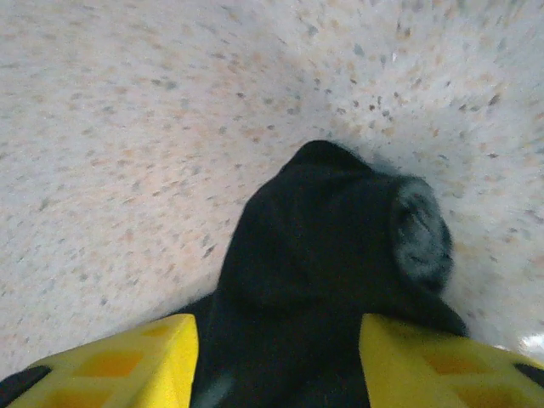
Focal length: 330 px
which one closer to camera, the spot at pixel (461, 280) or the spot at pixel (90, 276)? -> the spot at pixel (461, 280)
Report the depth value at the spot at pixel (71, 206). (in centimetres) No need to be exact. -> roughly 17 cm
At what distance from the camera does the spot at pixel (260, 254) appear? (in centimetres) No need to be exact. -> roughly 12 cm
